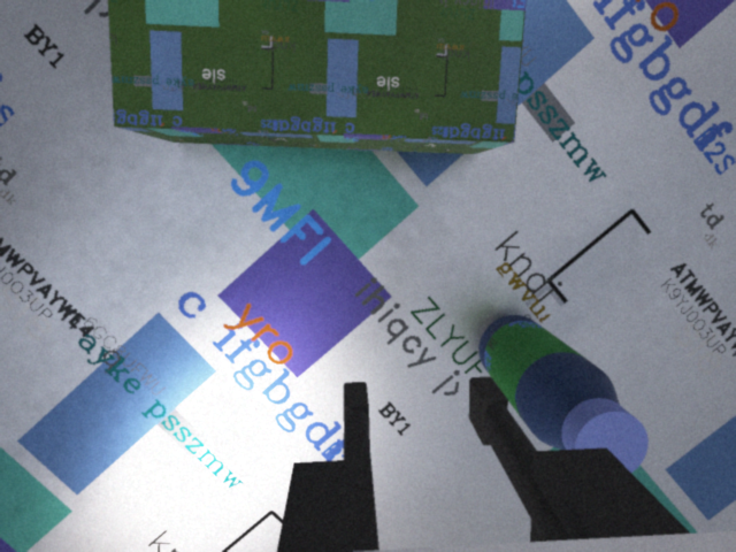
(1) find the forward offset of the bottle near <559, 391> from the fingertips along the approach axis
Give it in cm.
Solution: 4.6 cm.
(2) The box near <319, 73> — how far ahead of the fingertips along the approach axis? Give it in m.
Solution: 0.074 m.
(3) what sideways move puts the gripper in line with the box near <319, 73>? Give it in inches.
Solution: 1.4 in left.
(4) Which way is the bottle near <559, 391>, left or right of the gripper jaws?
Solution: Right.
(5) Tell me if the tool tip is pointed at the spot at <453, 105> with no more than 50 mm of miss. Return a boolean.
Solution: False
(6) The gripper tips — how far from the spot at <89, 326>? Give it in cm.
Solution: 24.2 cm.
